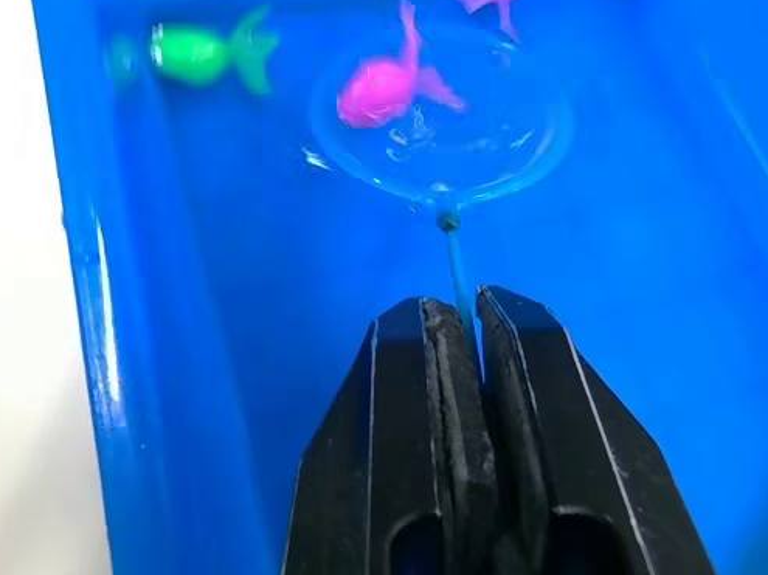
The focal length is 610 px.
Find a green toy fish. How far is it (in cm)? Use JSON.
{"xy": [188, 55], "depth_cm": 17.9}
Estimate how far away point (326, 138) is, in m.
0.176
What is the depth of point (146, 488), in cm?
8.6
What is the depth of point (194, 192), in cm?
16.8
